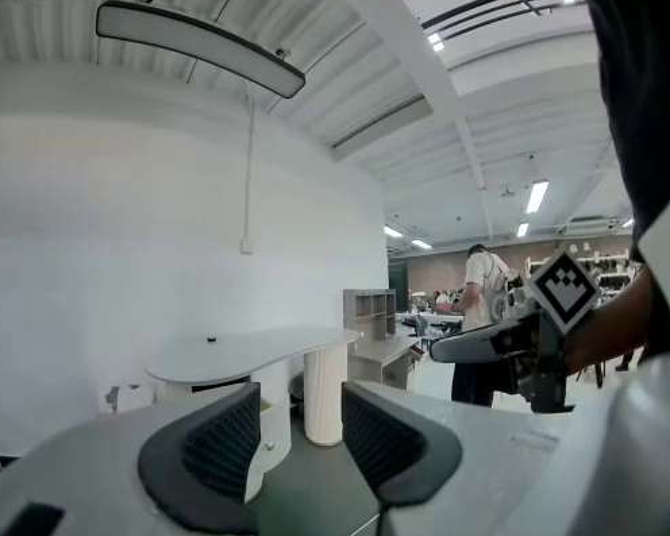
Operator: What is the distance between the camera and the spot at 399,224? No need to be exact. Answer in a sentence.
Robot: From the look of it, the spot at 399,224 is 17 ft from the camera.
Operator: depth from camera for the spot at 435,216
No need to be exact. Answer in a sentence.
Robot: Relative to the camera, the spot at 435,216 sits at a depth of 15 ft.
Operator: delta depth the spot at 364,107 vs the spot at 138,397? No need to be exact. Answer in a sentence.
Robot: From the camera, the spot at 364,107 is more distant than the spot at 138,397 by 4 ft.
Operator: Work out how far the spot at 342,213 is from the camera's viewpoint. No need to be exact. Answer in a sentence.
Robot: The camera is separated from the spot at 342,213 by 7 ft.
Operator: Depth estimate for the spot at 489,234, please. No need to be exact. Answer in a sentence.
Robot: From the look of it, the spot at 489,234 is 17 ft from the camera.
